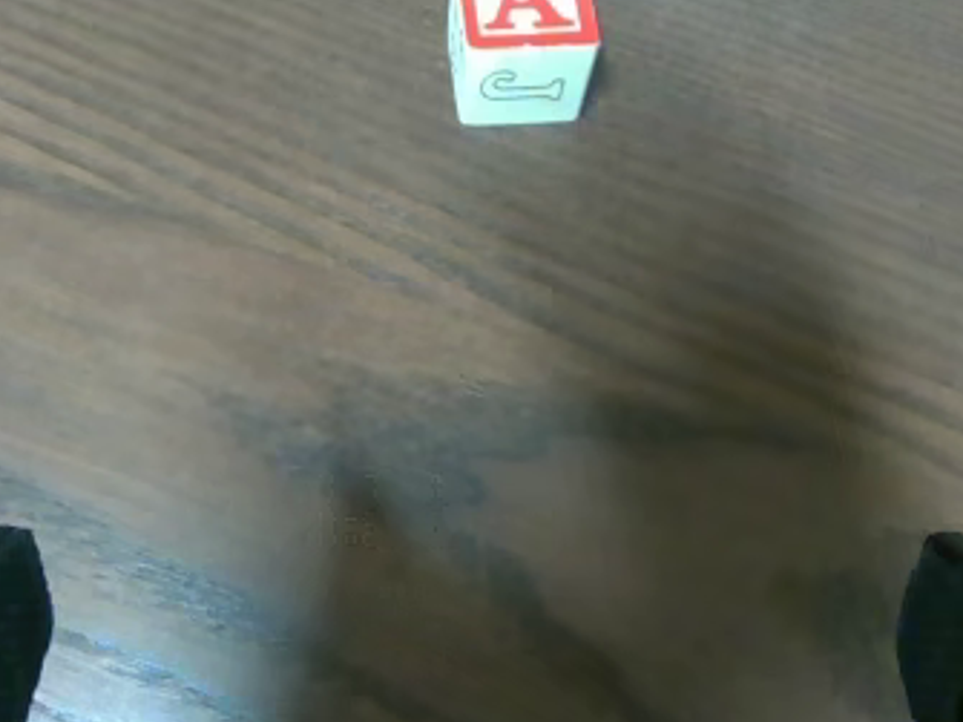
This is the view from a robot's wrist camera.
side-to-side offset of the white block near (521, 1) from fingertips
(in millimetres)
Maybe 12 millimetres right.

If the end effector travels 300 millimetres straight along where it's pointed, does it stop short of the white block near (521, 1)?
No

